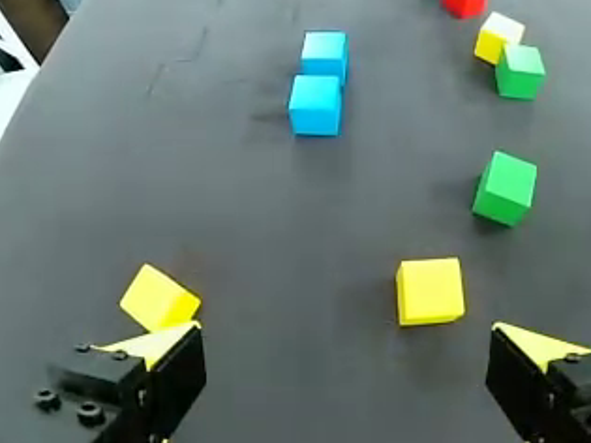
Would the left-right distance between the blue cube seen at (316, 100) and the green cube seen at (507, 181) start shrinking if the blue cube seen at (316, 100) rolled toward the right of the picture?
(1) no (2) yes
2
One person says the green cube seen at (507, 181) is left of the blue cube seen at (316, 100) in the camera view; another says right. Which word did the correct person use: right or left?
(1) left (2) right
2
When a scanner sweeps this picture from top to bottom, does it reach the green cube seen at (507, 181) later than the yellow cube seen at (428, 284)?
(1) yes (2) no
2
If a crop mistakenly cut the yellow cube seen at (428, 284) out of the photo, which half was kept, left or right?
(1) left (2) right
1
